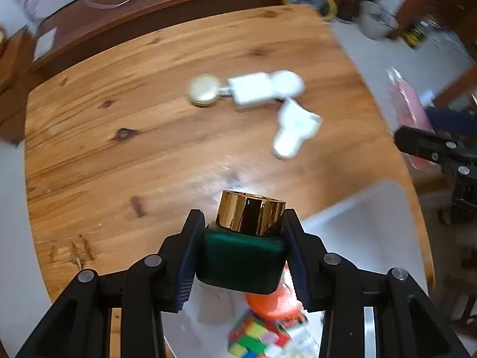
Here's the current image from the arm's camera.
<question>Determine the physical width of the green jar.</question>
<answer>~3.6 centimetres</answer>
<question>What's the z-distance of the green jar from the camera?</question>
<answer>~9.0 centimetres</answer>
